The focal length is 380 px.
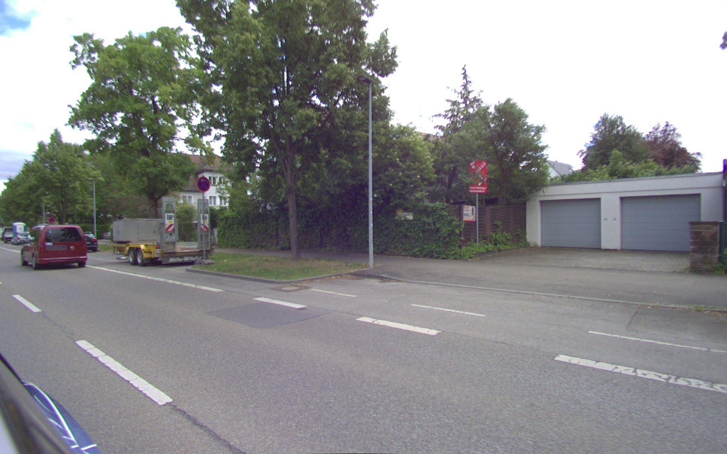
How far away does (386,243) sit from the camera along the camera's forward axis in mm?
15895

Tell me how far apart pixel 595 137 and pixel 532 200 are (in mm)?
19987

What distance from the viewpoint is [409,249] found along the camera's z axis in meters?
15.1

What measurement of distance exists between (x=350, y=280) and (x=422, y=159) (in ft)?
20.9

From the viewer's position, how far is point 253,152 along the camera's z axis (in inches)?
550

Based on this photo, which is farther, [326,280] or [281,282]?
[326,280]

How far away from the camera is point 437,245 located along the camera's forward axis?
46.1 feet

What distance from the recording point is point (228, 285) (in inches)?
402

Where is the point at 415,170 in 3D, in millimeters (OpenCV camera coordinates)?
(2223, -2098, 14699)

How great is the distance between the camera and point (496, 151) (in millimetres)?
16702

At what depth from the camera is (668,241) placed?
44.9 ft

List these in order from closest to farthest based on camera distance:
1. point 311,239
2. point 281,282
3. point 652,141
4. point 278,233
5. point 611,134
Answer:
point 281,282, point 311,239, point 278,233, point 611,134, point 652,141

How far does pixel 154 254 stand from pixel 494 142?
14456mm

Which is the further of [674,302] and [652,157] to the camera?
[652,157]

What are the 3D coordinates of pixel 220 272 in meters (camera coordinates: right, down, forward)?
(-4.48, 1.50, 12.28)

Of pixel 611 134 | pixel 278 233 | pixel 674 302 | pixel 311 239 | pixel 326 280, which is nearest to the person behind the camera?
pixel 674 302

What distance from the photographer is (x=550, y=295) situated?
7.93m

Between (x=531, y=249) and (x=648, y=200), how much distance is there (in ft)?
14.4

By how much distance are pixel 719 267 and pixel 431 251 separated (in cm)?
785

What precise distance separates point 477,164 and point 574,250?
5263 millimetres

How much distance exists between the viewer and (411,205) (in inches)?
586

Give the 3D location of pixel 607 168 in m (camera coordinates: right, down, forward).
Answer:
(19.14, -4.30, 28.99)

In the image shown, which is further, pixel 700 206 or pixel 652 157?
pixel 652 157
